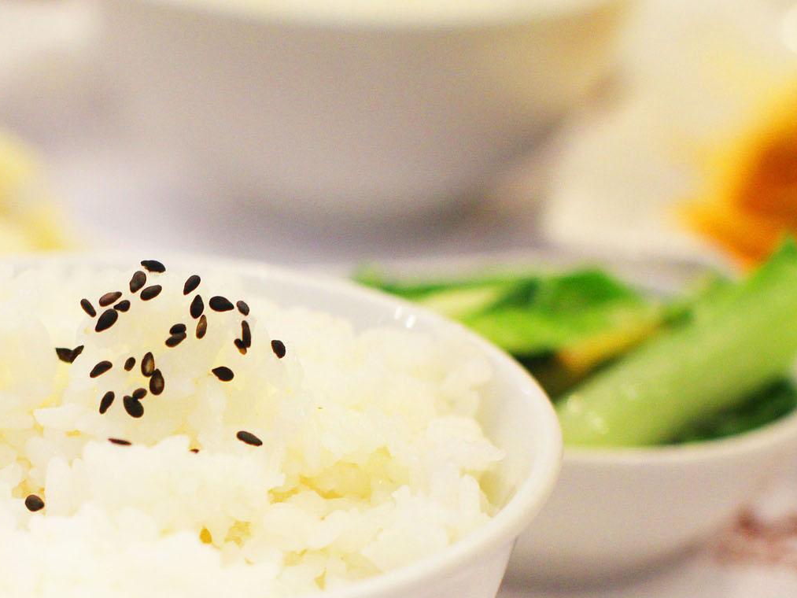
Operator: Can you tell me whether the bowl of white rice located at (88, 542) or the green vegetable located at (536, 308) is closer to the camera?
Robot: The bowl of white rice
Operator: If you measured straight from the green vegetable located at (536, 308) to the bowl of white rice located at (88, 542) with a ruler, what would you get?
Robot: About 13.1 cm
